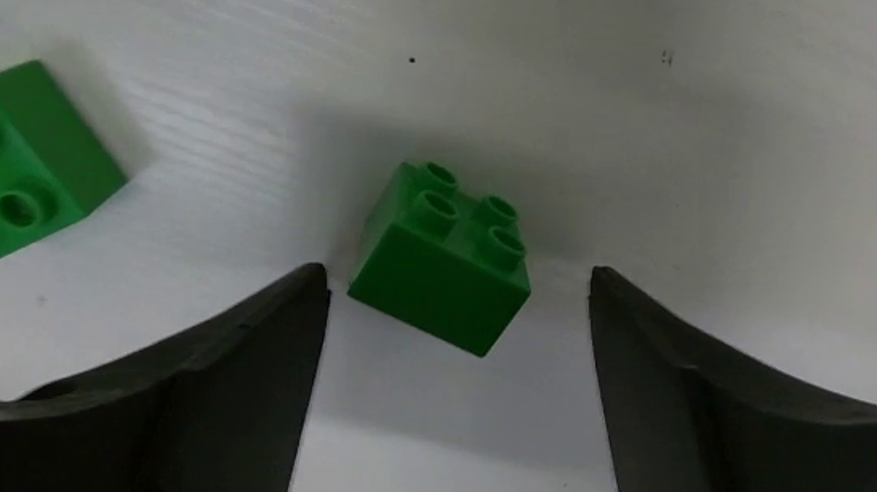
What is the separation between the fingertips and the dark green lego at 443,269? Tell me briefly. The dark green lego at 443,269 lies roughly 0.027 meters from the fingertips.
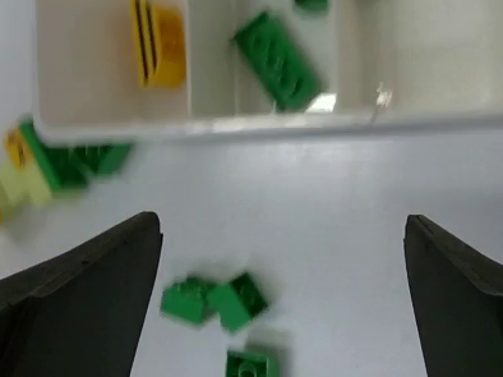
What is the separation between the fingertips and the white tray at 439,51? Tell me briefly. The white tray at 439,51 lies roughly 0.200 meters from the fingertips.
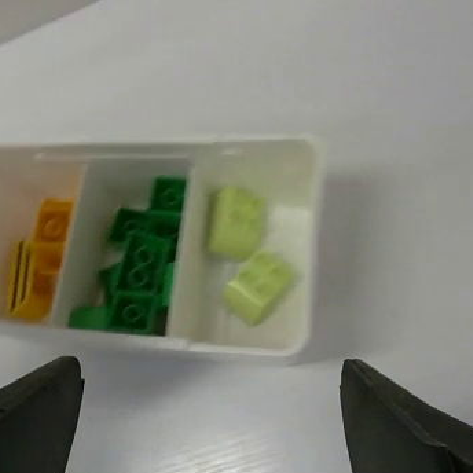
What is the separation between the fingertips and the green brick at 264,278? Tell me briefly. The green brick at 264,278 lies roughly 0.248 meters from the fingertips.
